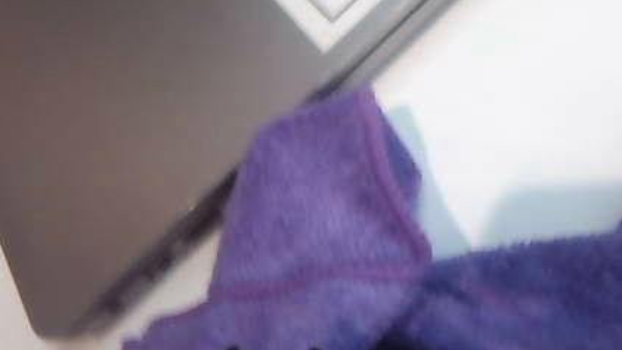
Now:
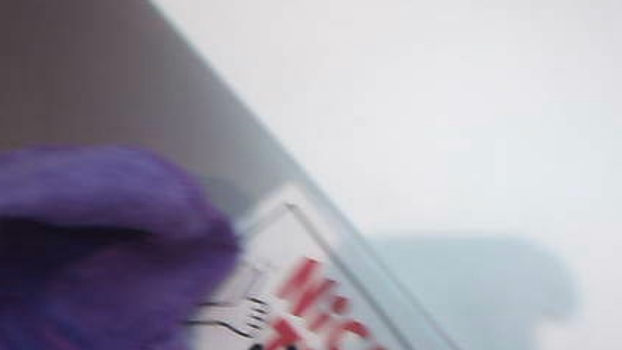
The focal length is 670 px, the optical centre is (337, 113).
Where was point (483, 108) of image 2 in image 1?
out of view
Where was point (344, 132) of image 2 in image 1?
out of view
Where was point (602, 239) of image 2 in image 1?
out of view
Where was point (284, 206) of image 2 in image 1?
out of view
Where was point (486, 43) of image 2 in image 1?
out of view
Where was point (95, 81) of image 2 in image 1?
out of view
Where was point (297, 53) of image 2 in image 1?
out of view
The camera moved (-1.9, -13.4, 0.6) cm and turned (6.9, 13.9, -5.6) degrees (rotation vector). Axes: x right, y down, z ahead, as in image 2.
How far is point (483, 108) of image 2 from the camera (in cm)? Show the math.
Same point in image 1: out of view, so can't triangulate
Depth by eye ≈ 28.0 cm
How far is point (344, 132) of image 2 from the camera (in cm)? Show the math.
Same point in image 1: out of view, so can't triangulate
Depth by eye ≈ 28.7 cm
